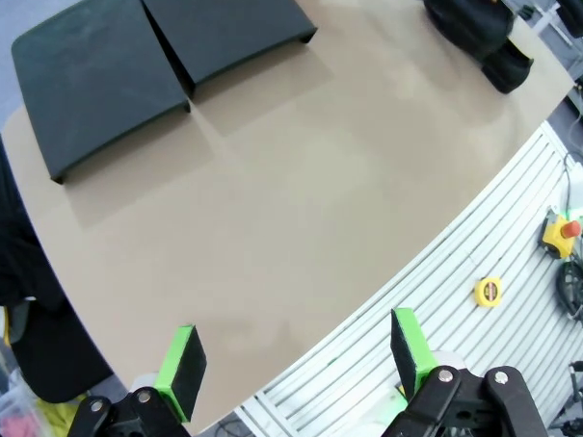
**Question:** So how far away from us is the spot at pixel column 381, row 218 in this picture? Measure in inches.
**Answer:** 19.5 inches

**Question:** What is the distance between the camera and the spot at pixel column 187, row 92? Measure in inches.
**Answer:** 19.4 inches

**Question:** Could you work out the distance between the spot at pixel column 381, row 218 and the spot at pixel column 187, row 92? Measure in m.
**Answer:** 0.344 metres

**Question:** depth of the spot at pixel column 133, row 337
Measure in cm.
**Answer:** 40.4 centimetres

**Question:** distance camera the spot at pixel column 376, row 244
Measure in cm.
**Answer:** 48.3 centimetres

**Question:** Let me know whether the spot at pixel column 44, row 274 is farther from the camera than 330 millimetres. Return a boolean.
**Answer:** True

